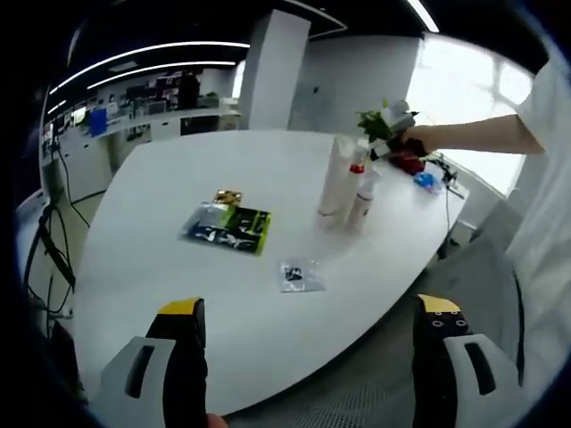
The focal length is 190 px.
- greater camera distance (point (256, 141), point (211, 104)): Point (211, 104)
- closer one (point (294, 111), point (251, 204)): Point (251, 204)
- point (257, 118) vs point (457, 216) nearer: Point (457, 216)
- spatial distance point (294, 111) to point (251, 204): 3468 millimeters
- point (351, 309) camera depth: 238 millimeters
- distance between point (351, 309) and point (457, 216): 726 millimeters
